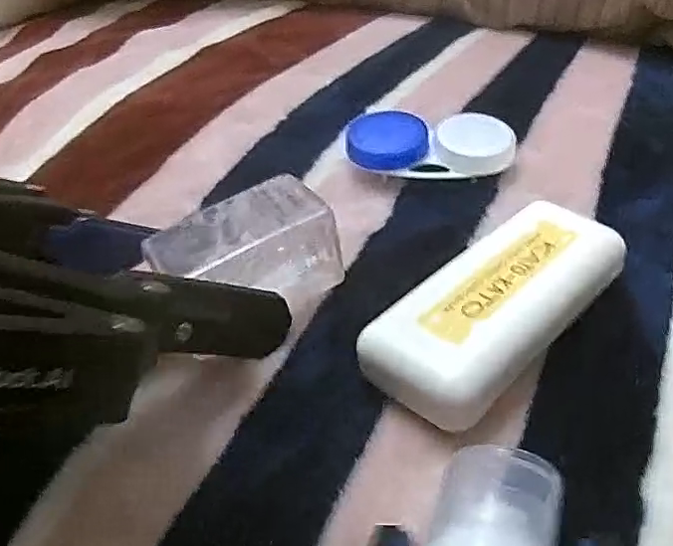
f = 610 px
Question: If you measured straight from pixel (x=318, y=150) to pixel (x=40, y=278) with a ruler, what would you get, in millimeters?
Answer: 149

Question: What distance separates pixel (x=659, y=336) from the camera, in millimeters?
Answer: 154

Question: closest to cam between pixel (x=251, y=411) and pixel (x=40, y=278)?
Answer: pixel (x=40, y=278)

